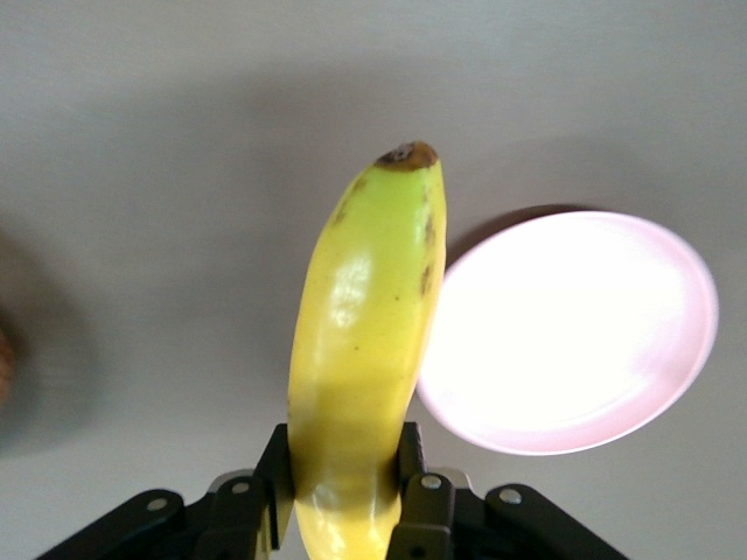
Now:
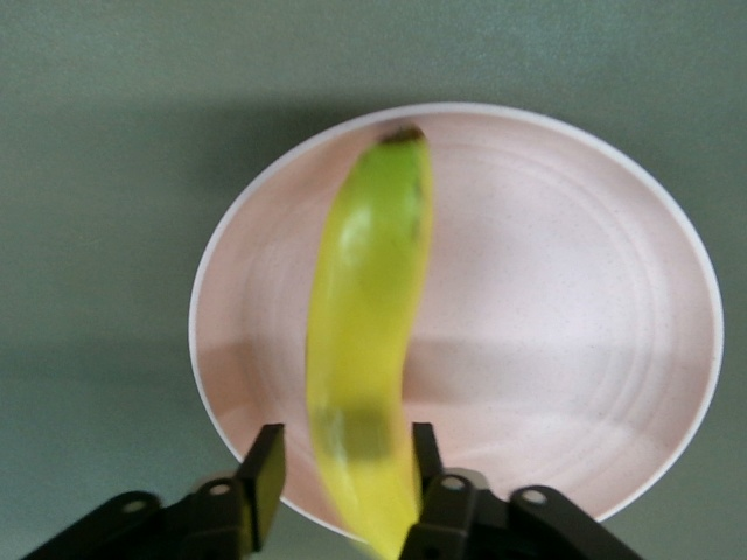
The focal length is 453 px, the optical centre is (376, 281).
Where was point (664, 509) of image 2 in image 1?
[700, 400]
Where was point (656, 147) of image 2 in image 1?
[671, 204]
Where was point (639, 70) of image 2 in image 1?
[657, 168]
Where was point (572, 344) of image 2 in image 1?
[636, 316]
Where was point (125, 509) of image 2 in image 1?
on the gripper
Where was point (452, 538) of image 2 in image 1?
on the gripper
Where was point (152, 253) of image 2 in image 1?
hidden
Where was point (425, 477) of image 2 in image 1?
on the gripper
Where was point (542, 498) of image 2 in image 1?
on the gripper
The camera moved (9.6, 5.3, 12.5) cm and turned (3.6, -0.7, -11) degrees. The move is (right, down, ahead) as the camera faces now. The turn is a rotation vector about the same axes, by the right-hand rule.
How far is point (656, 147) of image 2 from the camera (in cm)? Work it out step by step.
In image 1: (671, 204)
Lens distortion: small
Corrected for the turn = (671, 204) rotated by (-3.6, 0.7, 11) degrees = (684, 291)
Disparity in y = 291 - 147 = 144 px
Pixels from centre = 291 - 281 = 10 px
Depth = (focal length * move down - pixels from centre * move ahead) / disparity = (453 * 5.3 - 10 * 12.5) / 144 = (2400.9 - 125) / 144 = 2275.9 / 144 = 15.8 cm
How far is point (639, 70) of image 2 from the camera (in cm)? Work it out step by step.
In image 1: (657, 168)
Lens distortion: small
Corrected for the turn = (657, 168) rotated by (-3.6, 0.7, 11) degrees = (676, 253)
Disparity in y = 253 - 70 = 183 px
Pixels from centre = 253 - 281 = -28 px
Depth = (focal length * move down - pixels from centre * move ahead) / disparity = (453 * 5.3 - (-28) * 12.5) / 183 = (2400.9 - (-350)) / 183 = 2750.9 / 183 = 15.0 cm
